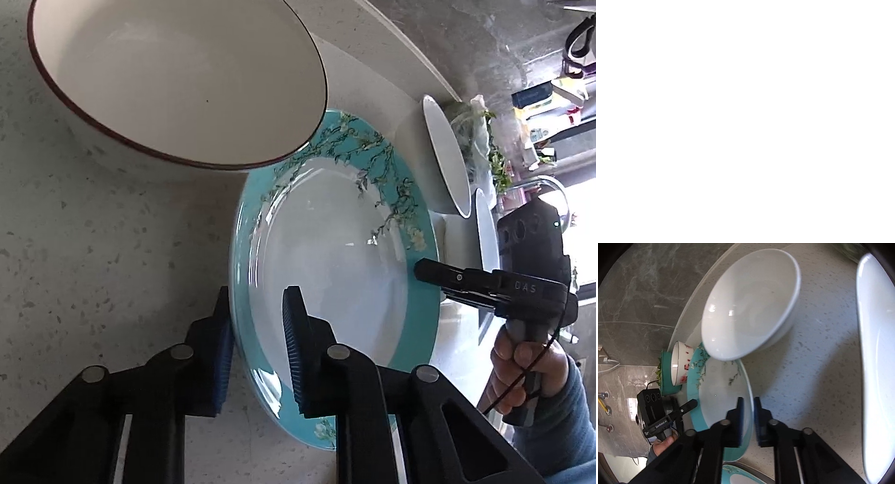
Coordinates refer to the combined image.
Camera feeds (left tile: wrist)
The surface at (x=405, y=143) is at a depth of 25 centimetres.
Measured point to point, the surface at (x=266, y=326) and the teal plate at (x=335, y=259) are 8 centimetres apart.
Depth-wise, of the teal plate at (x=335, y=259) and the surface at (x=266, y=326), the nearer is the surface at (x=266, y=326).
